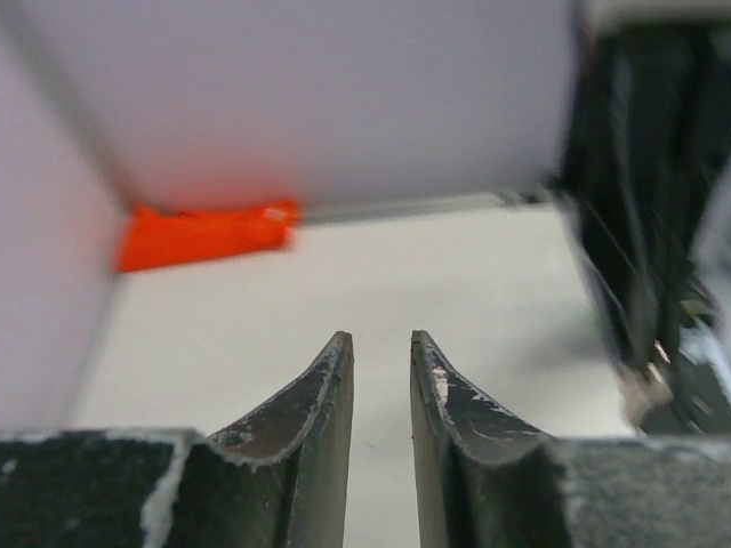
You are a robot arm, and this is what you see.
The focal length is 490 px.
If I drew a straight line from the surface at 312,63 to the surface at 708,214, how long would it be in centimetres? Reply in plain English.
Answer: Somewhere around 61.4 centimetres.
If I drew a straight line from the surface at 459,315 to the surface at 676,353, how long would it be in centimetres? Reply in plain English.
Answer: Somewhere around 48.7 centimetres.
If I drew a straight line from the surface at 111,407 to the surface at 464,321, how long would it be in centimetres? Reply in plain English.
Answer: Somewhere around 48.2 centimetres.
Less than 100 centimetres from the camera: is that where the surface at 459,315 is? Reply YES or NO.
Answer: YES
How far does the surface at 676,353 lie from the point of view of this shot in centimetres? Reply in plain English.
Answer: Around 19.2 centimetres.
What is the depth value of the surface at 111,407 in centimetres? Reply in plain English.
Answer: Looks like 65.9 centimetres.
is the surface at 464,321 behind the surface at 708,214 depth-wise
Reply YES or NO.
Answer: YES
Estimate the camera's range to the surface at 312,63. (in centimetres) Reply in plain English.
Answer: The camera is 69.6 centimetres from the surface at 312,63.
